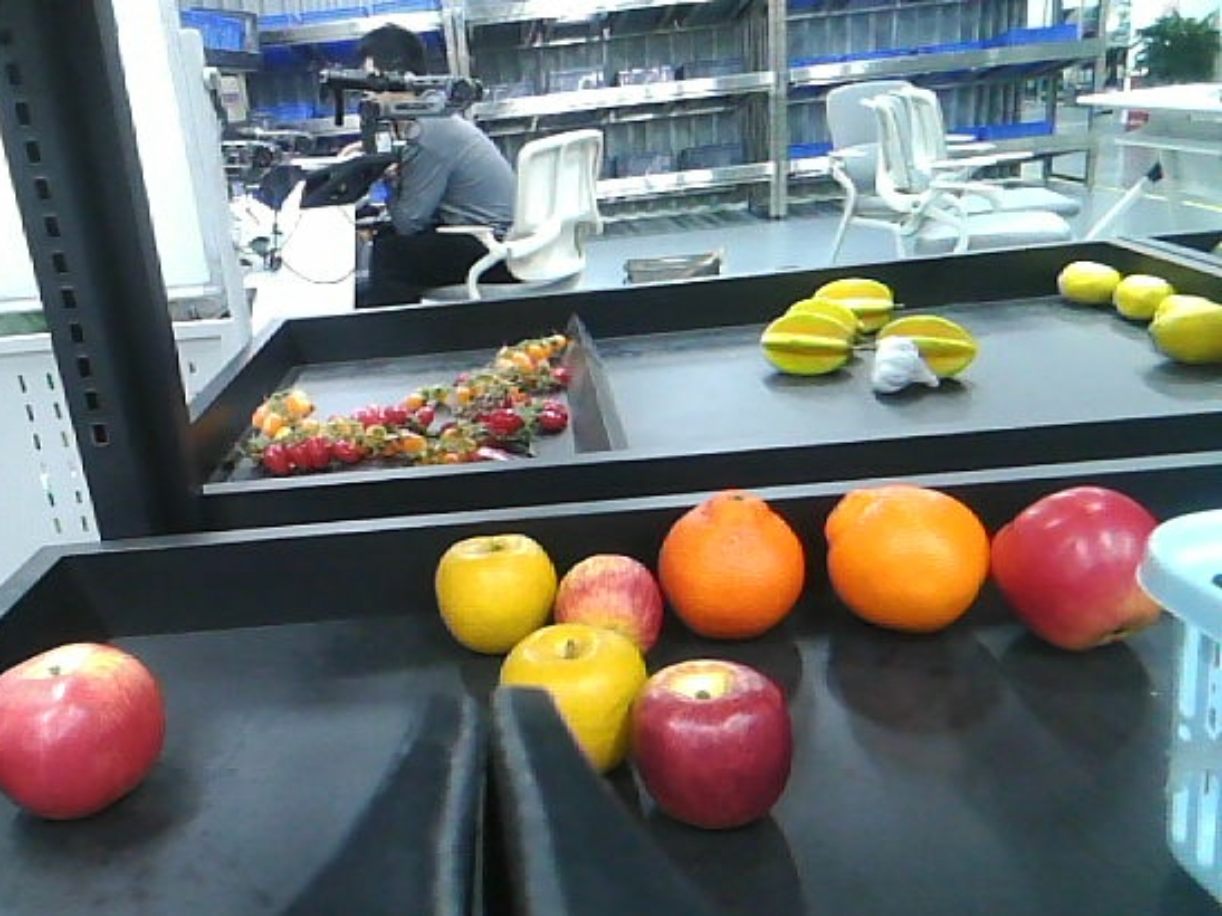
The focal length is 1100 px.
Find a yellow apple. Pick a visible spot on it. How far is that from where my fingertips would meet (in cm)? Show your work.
Where the fingertips would meet: pixel (496, 768), depth ~ 12.0 cm
Yellow apple: pixel (573, 682), depth ~ 58.4 cm
Ahead = object depth - fingertip depth = 58.4 - 12.0 = 46.4 cm
Right of the fingertips ~ 4.1 cm
Down from the fingertips ~ 7.0 cm
Straight-line distance = sqrt(ahead**2 + right**2 + down**2) = sqrt(46.4**2 + 4.1**2 + 7.0**2) = 47.1 cm
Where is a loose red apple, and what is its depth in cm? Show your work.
Pixel: (709, 740)
Edges: (711, 660), (711, 827)
Apparent span = 827 - 660 = 167 px
Real span ~ 8.2 cm
Distance from the camera = focal length * real span / apparent span = 1100 * 8.2 / 167 = 54.0 cm
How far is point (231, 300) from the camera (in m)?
1.460
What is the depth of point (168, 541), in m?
0.814
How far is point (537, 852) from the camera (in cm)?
8.4
